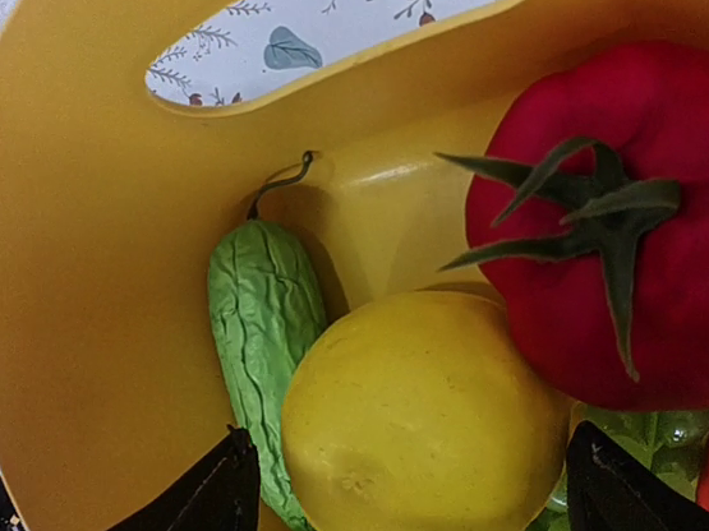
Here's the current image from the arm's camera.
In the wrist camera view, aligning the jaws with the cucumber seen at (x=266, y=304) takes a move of 4.4 centimeters to the left and 1.2 centimeters up.
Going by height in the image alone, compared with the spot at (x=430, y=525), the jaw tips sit higher.
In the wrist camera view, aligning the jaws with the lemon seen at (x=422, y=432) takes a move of 0.2 centimeters to the right and 1.8 centimeters up.
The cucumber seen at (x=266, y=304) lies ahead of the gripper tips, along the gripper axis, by 4.4 centimeters.
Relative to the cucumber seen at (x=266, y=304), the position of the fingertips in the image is lower.
